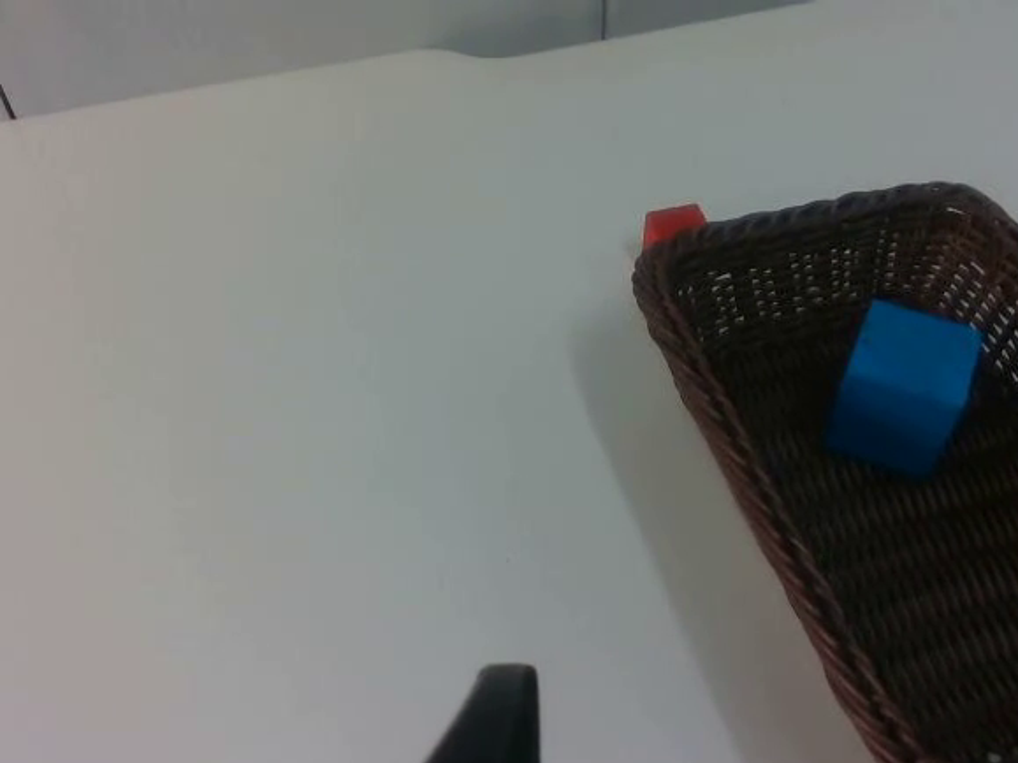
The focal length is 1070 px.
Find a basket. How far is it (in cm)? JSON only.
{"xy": [959, 596], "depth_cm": 45.2}
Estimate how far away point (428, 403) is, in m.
0.530
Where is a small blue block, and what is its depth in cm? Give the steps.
Position in the image: (908, 378)
Endpoints: (880, 465), (930, 315)
Size in the image = sqrt((930 - 880)**2 + (465 - 315)**2) = 158 px
Actual size ~ 7.0 cm
Depth = focal length * actual size / size in the image = 1070 * 7.0 / 158 = 47.4 cm
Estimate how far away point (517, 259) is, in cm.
60.3
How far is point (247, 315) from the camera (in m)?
0.570
